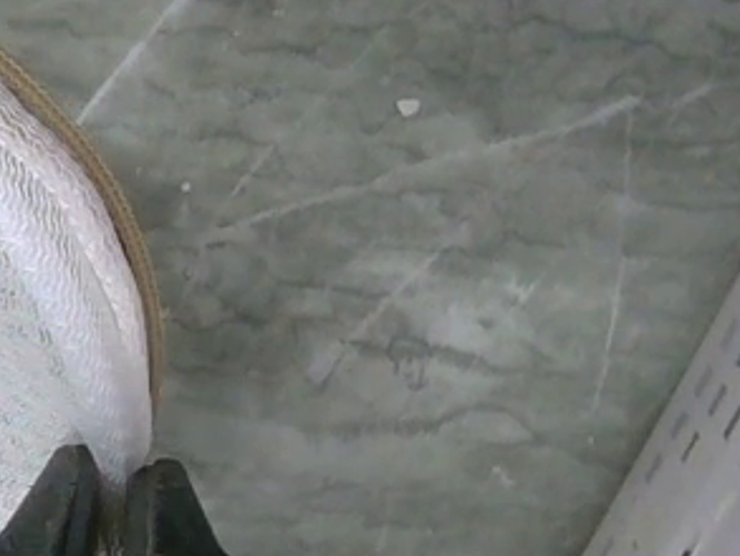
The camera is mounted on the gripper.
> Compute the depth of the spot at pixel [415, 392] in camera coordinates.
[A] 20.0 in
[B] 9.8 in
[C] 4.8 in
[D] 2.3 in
B
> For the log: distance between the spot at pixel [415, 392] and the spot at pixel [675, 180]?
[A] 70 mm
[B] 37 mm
A
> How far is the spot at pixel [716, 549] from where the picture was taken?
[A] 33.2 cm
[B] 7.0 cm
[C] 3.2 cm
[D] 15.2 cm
D
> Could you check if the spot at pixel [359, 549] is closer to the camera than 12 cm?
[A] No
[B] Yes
A
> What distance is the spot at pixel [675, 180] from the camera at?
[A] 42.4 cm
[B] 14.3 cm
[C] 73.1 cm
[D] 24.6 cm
D
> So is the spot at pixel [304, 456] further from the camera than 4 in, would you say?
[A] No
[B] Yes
B
